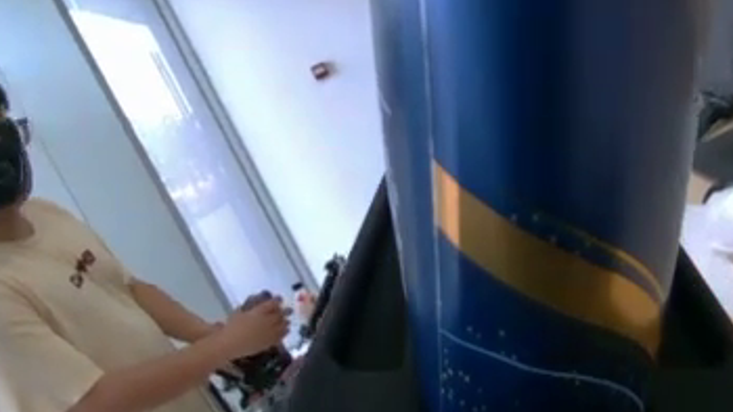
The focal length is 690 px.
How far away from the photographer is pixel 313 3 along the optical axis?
3.535 metres

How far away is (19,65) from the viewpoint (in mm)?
2704

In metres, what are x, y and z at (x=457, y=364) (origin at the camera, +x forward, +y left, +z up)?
(0.066, -0.009, -0.015)

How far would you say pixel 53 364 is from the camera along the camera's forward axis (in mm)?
1164

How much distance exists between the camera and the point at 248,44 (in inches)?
144.20

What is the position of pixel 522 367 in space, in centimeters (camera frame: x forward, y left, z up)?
(6.4, -1.5, -1.5)

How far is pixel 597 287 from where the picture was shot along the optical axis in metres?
0.060

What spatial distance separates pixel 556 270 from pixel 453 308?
1.1cm

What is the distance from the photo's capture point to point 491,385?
6.5 centimetres

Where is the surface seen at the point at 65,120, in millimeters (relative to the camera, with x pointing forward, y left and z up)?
(2739, 1119, 327)

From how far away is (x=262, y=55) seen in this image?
366.5 cm

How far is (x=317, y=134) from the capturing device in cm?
372.1

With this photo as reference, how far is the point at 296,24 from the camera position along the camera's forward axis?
3.593m
